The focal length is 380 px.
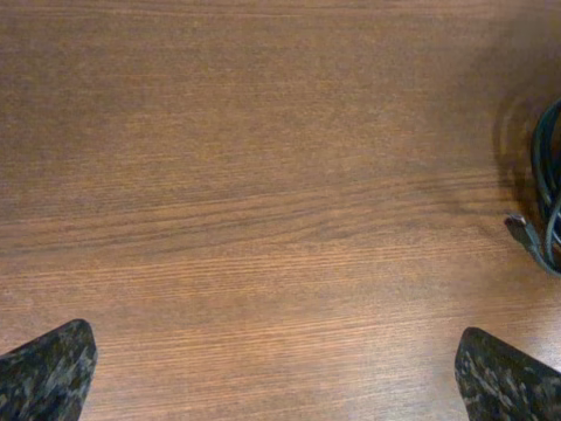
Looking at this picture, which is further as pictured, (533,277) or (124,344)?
(533,277)

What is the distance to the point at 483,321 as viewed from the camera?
0.273 m

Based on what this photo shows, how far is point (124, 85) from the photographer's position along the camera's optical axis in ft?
0.869

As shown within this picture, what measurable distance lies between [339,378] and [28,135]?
266 millimetres

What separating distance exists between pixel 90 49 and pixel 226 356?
23.1 centimetres

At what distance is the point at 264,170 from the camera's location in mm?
269

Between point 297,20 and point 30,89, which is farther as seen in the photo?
point 297,20

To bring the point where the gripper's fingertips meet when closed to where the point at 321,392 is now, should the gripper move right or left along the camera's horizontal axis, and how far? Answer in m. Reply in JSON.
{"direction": "right", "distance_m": 0.028}

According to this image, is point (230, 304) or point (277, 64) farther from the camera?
point (277, 64)

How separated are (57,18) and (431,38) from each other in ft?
0.914

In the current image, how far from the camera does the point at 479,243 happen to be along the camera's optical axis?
0.281m

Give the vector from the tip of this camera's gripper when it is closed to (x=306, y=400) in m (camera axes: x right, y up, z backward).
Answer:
(0.018, -0.093, -0.157)

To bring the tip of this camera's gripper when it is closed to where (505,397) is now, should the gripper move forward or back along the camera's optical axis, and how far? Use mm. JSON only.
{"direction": "back", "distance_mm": 18}

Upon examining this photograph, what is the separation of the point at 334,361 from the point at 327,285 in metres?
0.051

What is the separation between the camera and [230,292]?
0.256 metres

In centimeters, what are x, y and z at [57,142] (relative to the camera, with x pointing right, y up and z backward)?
(-15.0, 4.6, -25.5)

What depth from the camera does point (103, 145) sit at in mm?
258

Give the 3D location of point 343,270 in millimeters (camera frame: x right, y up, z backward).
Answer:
(44, -42, -266)

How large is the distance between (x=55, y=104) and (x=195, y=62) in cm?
10.0

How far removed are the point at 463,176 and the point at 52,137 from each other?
0.969 ft

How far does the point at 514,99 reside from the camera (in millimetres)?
300

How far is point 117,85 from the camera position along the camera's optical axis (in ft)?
0.868

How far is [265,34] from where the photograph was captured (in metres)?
0.282

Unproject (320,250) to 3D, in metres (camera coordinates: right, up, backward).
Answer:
(0.028, -0.028, -0.266)

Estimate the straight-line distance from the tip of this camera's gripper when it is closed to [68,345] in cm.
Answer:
4.8
